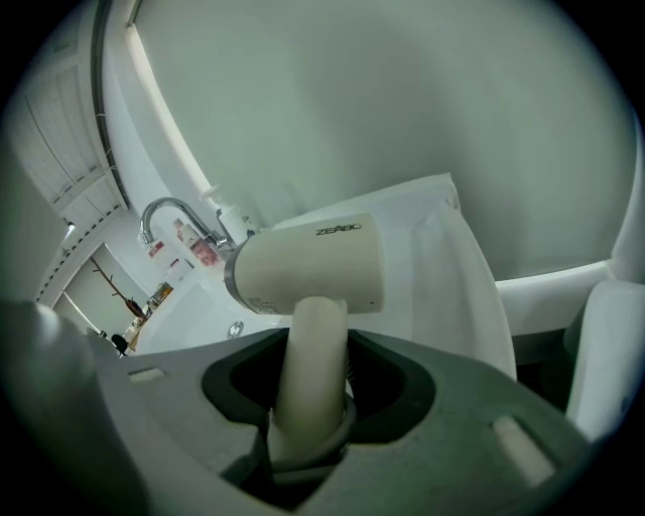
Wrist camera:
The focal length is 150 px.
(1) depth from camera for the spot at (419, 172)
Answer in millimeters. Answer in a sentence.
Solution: The spot at (419, 172) has a depth from the camera of 246 mm.
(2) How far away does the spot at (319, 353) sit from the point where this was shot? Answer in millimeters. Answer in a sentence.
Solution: Measured from the camera, the spot at (319, 353) is 75 mm away.
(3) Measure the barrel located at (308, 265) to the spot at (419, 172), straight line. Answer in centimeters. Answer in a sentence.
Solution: The distance of the barrel located at (308, 265) from the spot at (419, 172) is about 30.8 cm.
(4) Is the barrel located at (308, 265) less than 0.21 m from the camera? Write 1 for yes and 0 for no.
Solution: 1
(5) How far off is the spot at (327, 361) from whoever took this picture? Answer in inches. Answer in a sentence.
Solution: From the lens, the spot at (327, 361) is about 2.9 in away.
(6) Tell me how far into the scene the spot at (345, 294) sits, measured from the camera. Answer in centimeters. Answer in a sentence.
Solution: The camera is separated from the spot at (345, 294) by 8.5 cm.
